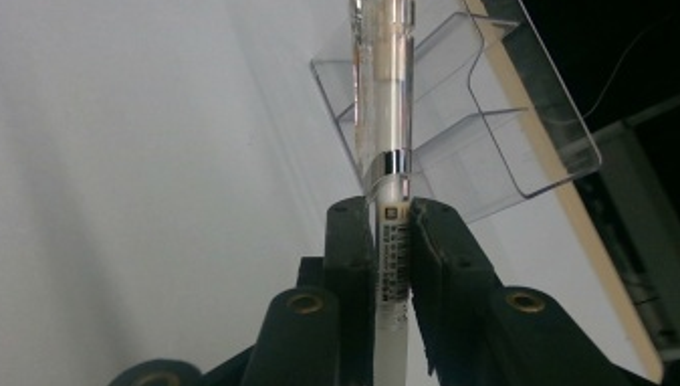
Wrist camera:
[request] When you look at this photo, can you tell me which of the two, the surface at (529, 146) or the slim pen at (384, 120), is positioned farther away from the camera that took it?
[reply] The surface at (529, 146)
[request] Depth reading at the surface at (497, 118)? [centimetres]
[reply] About 22.1 cm
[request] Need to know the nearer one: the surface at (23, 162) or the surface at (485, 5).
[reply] The surface at (23, 162)
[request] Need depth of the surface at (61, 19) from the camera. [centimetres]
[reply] About 19.3 cm
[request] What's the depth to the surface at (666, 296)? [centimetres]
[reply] About 133.2 cm
